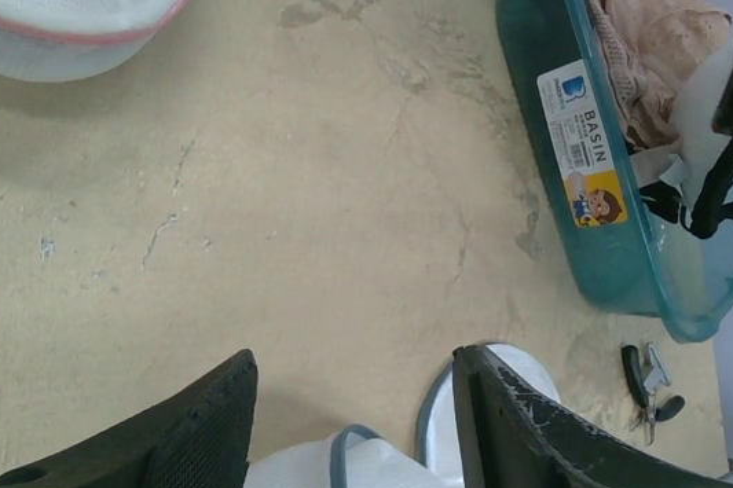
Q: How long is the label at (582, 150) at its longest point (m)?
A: 0.124
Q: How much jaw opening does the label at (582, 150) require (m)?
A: 0.043
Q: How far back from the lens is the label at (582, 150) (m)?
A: 0.449
